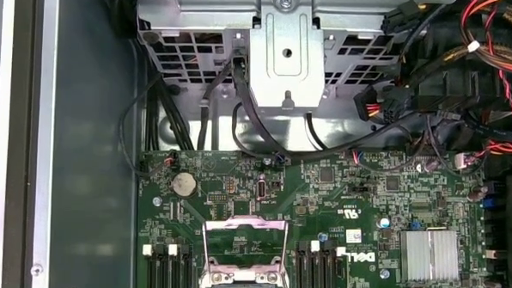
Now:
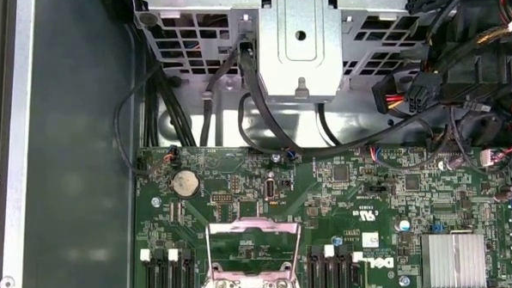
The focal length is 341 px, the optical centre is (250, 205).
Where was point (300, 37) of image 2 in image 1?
[286, 54]
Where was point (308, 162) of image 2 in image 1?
[297, 165]
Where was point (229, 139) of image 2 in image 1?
[225, 143]
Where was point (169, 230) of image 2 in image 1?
[169, 227]
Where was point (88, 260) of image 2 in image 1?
[96, 254]
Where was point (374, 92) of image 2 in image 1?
[356, 101]
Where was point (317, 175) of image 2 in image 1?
[305, 177]
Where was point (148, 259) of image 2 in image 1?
[149, 253]
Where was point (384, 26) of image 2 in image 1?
[363, 43]
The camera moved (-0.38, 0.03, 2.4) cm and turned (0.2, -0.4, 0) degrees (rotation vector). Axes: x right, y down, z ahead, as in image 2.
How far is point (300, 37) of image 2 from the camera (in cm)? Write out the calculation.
Match in image 1: (286, 54)
Lens distortion: small
With the camera's turn undone = (286, 54) rotated by (-0.2, 0.4, 0) degrees = (288, 55)
Shift in y = 55 - 37 = 18 px
Pixels from centre = 55 - 205 = -150 px
Depth = (focal length * move down - pixels from centre * move ahead) / shift = (341 * 0.03 - (-150) * 2.4) / 18 = (10.23 - (-360)) / 18 = 370.23 / 18 = 20.6 cm
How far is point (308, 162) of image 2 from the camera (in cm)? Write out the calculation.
Match in image 1: (297, 165)
Lens distortion: small
With the camera's turn undone = (297, 165) rotated by (-0.2, 0.4, 0) degrees = (299, 166)
Shift in x = 299 - 308 = -9 px, too small to triangulate
Depth by eye ~ 27.2 cm
